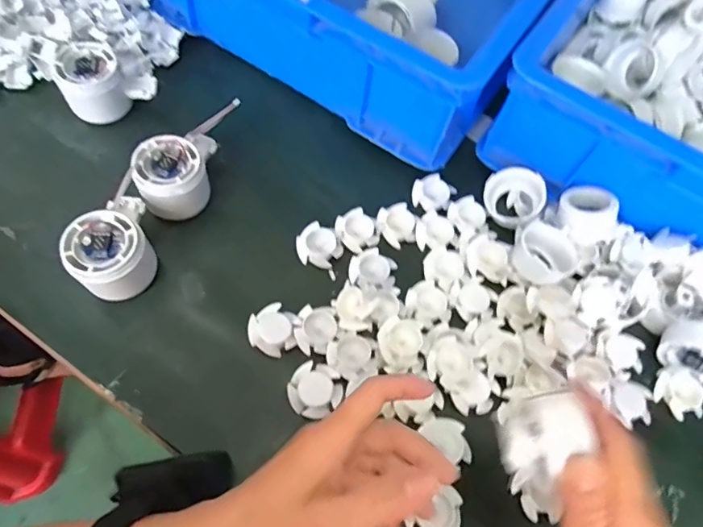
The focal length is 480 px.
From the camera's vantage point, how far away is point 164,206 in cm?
40.5

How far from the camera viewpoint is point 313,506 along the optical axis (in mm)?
225

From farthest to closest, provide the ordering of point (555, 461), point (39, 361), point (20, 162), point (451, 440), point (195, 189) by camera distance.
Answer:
point (39, 361), point (20, 162), point (195, 189), point (451, 440), point (555, 461)

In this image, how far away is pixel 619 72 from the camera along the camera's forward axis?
503 millimetres

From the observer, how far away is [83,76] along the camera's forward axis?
437 millimetres

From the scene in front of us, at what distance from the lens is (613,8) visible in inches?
21.05

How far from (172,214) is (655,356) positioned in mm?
436

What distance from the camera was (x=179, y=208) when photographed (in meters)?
0.410

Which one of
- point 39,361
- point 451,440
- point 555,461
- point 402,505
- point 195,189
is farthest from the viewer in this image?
point 39,361

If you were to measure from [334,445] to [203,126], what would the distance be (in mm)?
310

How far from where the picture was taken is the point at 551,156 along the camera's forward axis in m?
0.446

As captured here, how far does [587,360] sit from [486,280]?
104 mm

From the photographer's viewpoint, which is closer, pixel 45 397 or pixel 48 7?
pixel 48 7

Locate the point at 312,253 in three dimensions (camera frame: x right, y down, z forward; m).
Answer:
(-0.035, -0.009, 0.427)

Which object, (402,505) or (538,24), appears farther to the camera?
(538,24)

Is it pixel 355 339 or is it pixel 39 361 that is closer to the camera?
pixel 355 339

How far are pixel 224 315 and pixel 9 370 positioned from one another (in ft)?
2.040

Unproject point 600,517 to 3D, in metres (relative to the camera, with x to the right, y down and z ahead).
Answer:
(0.118, 0.120, 0.226)

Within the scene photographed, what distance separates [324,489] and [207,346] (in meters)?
0.200

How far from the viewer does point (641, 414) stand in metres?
0.384

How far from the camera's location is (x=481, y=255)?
1.409 feet

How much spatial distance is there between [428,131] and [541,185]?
11.6cm

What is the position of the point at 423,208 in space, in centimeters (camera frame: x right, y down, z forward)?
(7.0, -5.3, 46.2)
